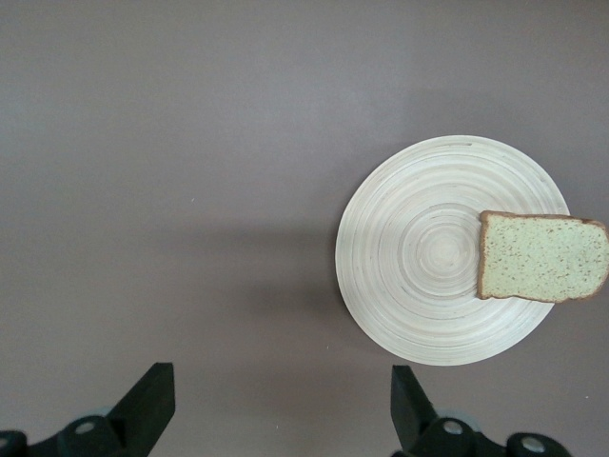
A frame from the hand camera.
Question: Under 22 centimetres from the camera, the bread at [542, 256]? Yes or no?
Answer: no

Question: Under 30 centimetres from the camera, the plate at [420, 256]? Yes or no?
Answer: no

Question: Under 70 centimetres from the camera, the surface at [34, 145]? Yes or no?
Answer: yes

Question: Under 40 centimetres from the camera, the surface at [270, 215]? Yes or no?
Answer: no

